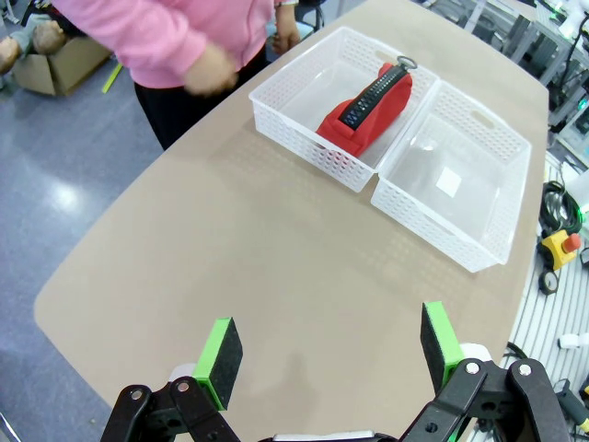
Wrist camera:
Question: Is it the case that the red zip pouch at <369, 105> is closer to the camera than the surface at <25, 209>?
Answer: Yes

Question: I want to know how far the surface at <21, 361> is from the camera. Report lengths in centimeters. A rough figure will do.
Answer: 103 cm

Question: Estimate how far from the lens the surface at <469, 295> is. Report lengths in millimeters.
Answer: 442 mm

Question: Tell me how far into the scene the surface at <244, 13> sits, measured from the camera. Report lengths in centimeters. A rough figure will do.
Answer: 55 cm

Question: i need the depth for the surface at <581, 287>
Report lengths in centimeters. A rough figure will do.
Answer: 63 cm

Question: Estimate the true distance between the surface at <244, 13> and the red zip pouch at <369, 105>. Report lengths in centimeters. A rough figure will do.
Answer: 34 cm

